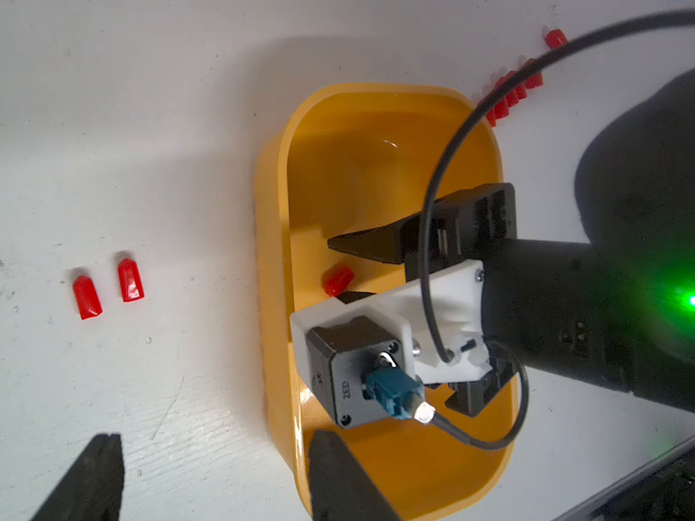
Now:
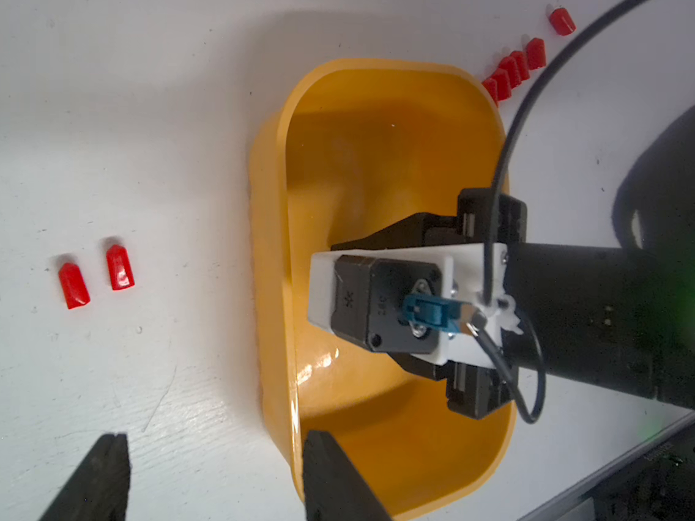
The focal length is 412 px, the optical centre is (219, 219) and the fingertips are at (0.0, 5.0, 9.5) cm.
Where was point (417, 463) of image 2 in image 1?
[420, 473]
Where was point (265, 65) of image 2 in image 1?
[268, 88]
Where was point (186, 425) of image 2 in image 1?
[194, 434]
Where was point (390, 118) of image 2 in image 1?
[388, 138]
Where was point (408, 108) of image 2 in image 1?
[405, 129]
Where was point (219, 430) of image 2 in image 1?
[225, 439]
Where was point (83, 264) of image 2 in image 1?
[96, 277]
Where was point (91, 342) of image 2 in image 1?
[103, 351]
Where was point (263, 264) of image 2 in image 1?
[266, 279]
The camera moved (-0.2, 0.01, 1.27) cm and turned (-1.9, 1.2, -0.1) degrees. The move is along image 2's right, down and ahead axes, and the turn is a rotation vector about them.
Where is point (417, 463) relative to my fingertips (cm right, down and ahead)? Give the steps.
Same point in image 1: (420, 473)
Lens distortion: small
With the camera's turn undone = (420, 473) rotated by (1.9, -1.2, 0.1) degrees = (405, 452)
Disparity in x = 405 - 417 = -12 px
Pixels from centre = 405 - 219 = 186 px
Depth = (focal length × move right - pixels from centre × move ahead) / disparity = (412 × (-0.2) - 186 × 1.27) / (-12) = (-82.4 - 236.22) / (-12) = -318.62 / (-12) = 26.6 cm
Right of the camera ≈ 12.8 cm
Down from the camera ≈ 14.8 cm
Offset = (right, down, depth) - fingertips = (12.8, 14.8, 26.6) - (0.0, 5.0, 9.5) = (12.8, 9.8, 17.1) cm
Between the fingers? no
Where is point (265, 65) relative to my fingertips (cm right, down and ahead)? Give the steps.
Same point in image 1: (268, 88)
Lens distortion: small
With the camera's turn undone = (268, 88) rotated by (1.9, -1.2, 0.1) degrees = (260, 73)
Disparity in y = 73 - 65 = 8 px, too small to triangulate
Depth by eye ≈ 27.7 cm
Right of the camera ≈ 3.1 cm
Down from the camera ≈ -9.7 cm
Offset = (right, down, depth) - fingertips = (3.1, -9.7, 27.7) - (0.0, 5.0, 9.5) = (3.1, -14.7, 18.2) cm
Between the fingers? no
